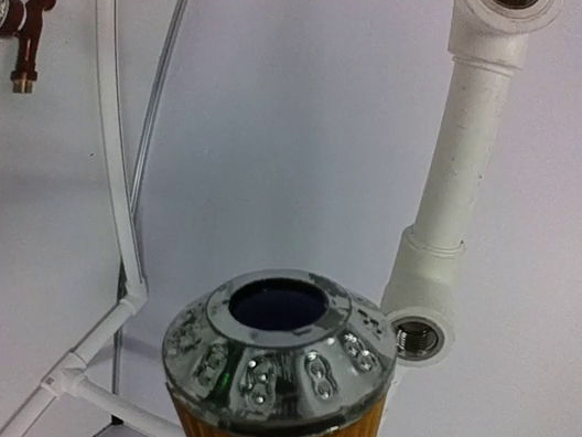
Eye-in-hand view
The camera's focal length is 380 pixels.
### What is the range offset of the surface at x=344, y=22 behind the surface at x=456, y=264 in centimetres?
35.0

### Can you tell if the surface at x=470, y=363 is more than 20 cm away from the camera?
Yes

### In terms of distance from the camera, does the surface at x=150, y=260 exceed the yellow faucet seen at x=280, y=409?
Yes

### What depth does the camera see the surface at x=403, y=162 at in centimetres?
50.8

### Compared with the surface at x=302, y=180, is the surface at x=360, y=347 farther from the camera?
No

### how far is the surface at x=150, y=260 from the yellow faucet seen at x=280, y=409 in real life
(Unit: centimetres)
59.0

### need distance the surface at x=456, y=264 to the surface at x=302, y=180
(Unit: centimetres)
38.1

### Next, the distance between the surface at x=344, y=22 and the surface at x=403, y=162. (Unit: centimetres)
23.1

